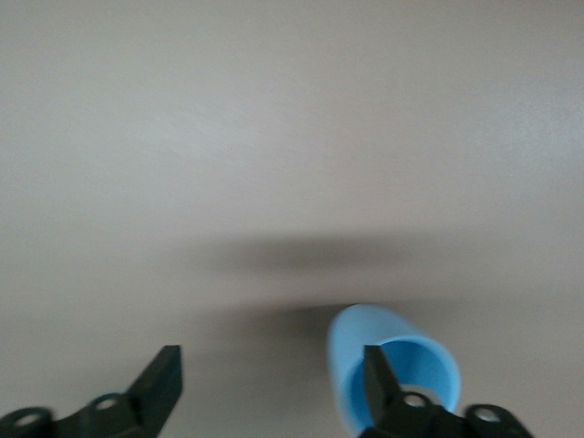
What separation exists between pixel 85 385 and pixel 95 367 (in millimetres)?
20

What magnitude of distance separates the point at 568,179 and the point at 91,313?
0.467m

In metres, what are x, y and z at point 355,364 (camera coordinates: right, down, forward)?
(0.038, 0.090, 0.224)

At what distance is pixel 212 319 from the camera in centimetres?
32.6

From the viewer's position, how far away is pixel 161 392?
130 millimetres

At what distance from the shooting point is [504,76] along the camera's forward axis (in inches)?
12.79

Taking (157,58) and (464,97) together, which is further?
(464,97)

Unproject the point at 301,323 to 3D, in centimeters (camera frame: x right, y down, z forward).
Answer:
(0.6, 9.5, 33.4)

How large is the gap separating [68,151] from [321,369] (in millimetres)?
301

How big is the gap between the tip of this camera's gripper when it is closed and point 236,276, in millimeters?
165

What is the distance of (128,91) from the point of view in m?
0.298

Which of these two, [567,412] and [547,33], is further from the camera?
[567,412]

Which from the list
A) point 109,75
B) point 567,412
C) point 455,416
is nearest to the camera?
point 455,416

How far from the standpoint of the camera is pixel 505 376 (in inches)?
14.09

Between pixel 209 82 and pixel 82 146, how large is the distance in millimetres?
121

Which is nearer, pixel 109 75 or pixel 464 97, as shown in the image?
pixel 109 75

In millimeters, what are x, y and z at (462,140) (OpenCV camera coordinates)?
(156, -77, 328)

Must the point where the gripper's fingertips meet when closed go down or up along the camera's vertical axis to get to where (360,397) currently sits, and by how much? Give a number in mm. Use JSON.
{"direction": "down", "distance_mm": 52}

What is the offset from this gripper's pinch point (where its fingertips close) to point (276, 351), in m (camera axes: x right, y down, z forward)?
(-0.007, 0.060, 0.171)

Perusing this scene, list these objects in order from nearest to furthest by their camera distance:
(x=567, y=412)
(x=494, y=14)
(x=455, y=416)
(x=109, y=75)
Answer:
1. (x=455, y=416)
2. (x=109, y=75)
3. (x=494, y=14)
4. (x=567, y=412)

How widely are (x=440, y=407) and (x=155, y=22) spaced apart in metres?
0.334

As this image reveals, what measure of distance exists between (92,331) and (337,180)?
0.260m

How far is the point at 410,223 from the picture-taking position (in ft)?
1.091

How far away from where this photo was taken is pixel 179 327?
1.061 ft

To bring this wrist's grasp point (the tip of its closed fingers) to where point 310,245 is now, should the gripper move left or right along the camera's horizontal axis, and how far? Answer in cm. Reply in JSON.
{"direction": "right", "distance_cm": 2.5}

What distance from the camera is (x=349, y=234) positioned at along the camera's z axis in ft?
1.078

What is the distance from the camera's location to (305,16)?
30.5cm
